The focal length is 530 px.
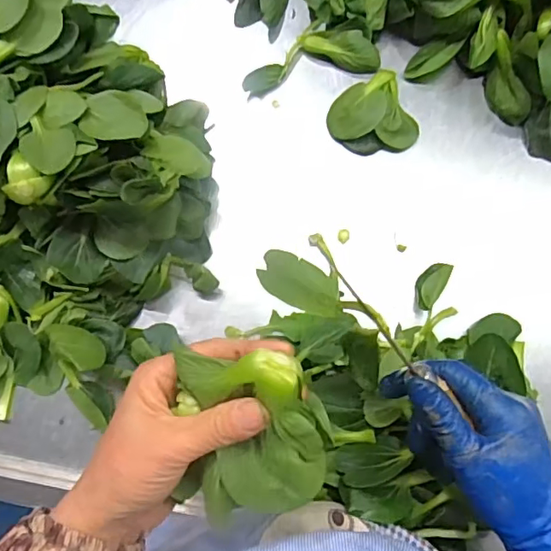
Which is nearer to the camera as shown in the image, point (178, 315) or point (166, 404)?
point (166, 404)

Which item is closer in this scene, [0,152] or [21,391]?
[0,152]

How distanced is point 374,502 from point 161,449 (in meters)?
0.163

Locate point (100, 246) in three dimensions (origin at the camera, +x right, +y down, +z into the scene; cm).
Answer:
(-13.5, -2.2, 40.9)

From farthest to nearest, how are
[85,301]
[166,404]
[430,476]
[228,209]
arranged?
[228,209]
[85,301]
[430,476]
[166,404]

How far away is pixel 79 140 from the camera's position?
0.365m

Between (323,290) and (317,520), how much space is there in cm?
14.7

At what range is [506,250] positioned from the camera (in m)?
0.435

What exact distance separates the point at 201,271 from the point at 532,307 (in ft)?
0.879

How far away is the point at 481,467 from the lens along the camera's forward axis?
289 millimetres

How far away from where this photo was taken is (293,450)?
0.850 ft

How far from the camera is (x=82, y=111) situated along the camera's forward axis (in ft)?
1.269

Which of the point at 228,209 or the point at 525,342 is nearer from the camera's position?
the point at 525,342

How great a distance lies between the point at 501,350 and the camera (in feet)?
1.231

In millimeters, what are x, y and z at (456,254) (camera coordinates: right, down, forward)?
(149, -17, 436)

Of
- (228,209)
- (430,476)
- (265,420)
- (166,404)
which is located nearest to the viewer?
(265,420)

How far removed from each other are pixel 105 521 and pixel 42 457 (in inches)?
7.94

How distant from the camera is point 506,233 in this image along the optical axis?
43.8cm

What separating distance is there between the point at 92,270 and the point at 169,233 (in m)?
0.065

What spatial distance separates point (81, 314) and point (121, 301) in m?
0.037

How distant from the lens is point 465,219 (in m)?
0.440

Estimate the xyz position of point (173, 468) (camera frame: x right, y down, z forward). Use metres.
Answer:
(-0.049, 0.094, 0.258)

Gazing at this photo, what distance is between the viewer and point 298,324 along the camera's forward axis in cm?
43.2
